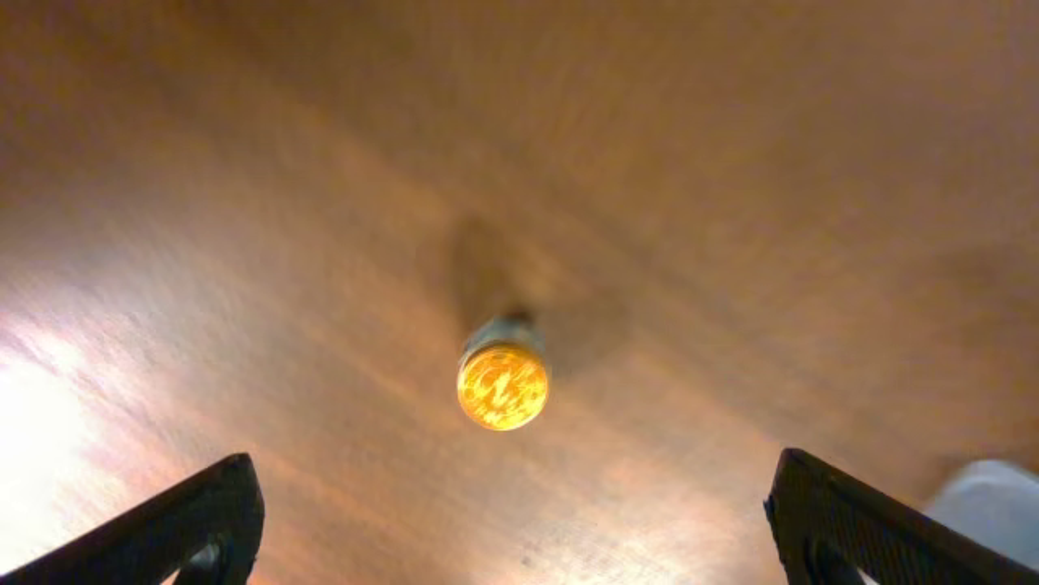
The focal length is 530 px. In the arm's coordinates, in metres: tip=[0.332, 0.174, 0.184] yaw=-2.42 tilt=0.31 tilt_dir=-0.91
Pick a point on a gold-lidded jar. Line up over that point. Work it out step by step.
Gold-lidded jar: pixel (504, 371)
Where the gripper would land: (513, 302)
Error right in the image: about -0.004 m
Error up in the image: about -0.022 m
Image right, in the arm's axes = (cos(yaw), sin(yaw)) = (cos(-2.42), sin(-2.42)) = (-0.751, -0.661)
Image up, in the arm's axes = (-sin(yaw), cos(yaw)) = (0.661, -0.751)
Move = error right * image right + error up * image up = -0.004 * (-0.751, -0.661) + (-0.022) * (0.661, -0.751) = (-0.012, 0.019) m
Target = tip + move = (0.332, 0.174) + (-0.012, 0.019) = (0.320, 0.193) m
Distance to move = sqrt((-0.012)^2 + 0.019^2) = 0.022 m
Lined up already (within 0.02 m)? 0.022 >= 0.02, so no
